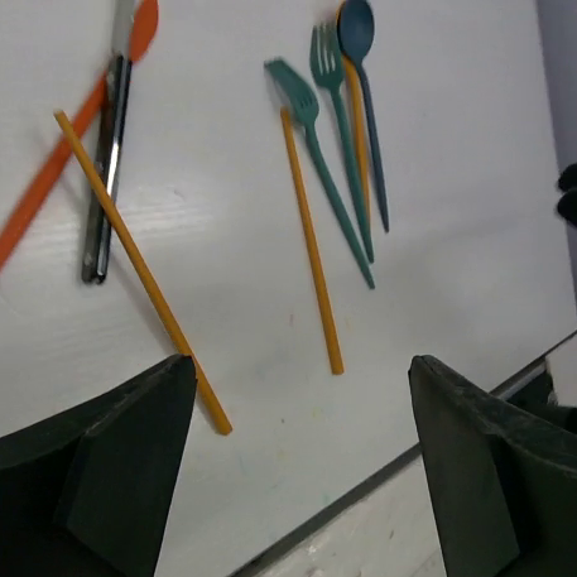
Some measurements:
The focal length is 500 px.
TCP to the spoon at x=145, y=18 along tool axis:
21cm.
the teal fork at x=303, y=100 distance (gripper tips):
24cm.
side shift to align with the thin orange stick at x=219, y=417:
5cm to the left.
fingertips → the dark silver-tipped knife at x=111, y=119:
18cm.
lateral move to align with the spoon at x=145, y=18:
9cm to the left.
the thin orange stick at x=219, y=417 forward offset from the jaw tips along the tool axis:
5cm.
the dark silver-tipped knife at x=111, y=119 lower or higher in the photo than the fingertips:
Higher.
